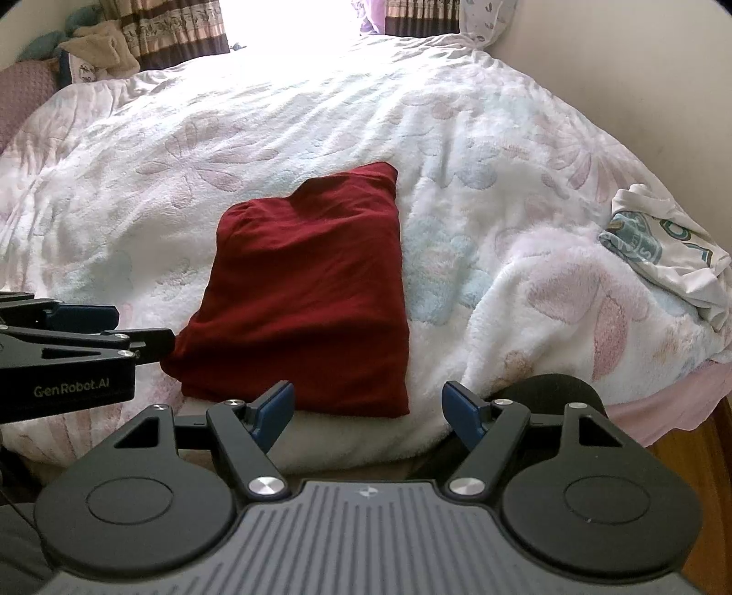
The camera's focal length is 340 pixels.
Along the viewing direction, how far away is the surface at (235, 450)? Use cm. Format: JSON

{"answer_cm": 6.9}

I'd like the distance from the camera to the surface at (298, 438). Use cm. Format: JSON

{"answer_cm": 28.3}

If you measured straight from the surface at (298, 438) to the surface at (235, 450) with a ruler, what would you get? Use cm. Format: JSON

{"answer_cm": 23.0}

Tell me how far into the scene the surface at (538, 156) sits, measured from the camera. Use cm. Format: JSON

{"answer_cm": 50.5}

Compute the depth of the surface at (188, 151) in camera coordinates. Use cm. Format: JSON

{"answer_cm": 57.7}

